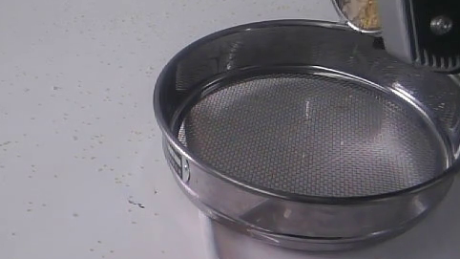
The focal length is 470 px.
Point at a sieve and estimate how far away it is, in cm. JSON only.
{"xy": [312, 142], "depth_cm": 34.4}
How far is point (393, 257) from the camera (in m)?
0.283
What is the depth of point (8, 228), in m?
0.317
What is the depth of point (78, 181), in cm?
34.7
